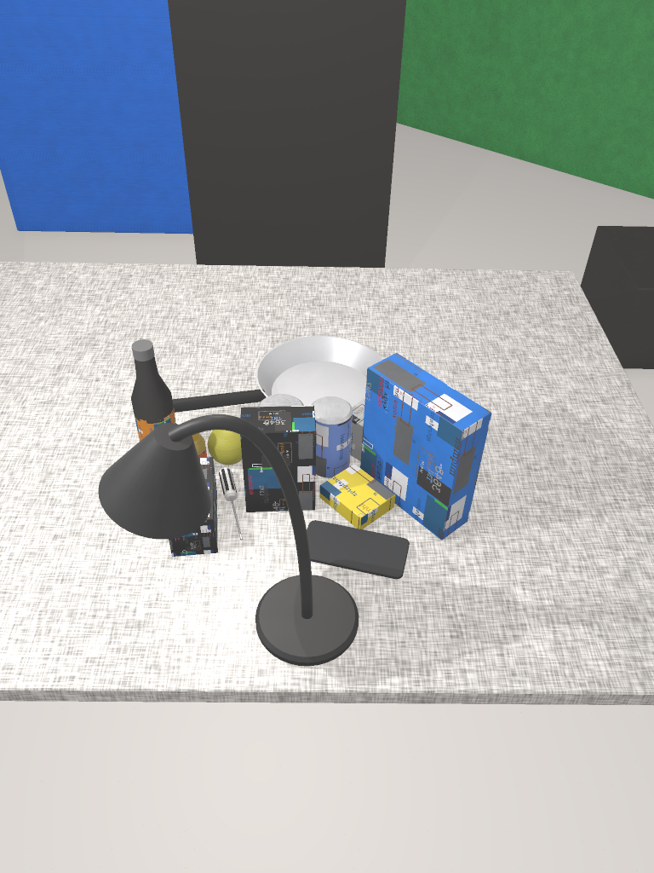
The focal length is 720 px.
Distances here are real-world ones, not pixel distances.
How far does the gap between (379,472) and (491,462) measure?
0.208 meters

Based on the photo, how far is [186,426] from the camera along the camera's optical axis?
0.723 meters

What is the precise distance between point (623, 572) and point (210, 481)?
0.607 metres

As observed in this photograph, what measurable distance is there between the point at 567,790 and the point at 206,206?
2037 millimetres

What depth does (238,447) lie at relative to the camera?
114.5 centimetres

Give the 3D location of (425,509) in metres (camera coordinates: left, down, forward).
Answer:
(-0.145, 0.107, 1.069)

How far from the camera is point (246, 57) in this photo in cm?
218.5

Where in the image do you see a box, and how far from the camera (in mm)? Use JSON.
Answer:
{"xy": [294, 448], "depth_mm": 1024}

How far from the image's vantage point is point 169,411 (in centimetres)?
109.3

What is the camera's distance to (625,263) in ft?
7.830

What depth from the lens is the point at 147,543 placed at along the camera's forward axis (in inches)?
41.63

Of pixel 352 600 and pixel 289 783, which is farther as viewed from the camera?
pixel 289 783

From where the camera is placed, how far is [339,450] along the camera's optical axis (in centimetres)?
112.3

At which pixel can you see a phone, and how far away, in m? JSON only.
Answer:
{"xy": [357, 549], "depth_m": 1.046}

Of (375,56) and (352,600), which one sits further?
(375,56)

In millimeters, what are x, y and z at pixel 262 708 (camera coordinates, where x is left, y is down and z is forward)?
(136, 577, 1536)

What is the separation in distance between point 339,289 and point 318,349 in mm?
271

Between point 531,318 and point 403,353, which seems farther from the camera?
point 531,318

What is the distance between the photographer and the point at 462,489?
1026 millimetres
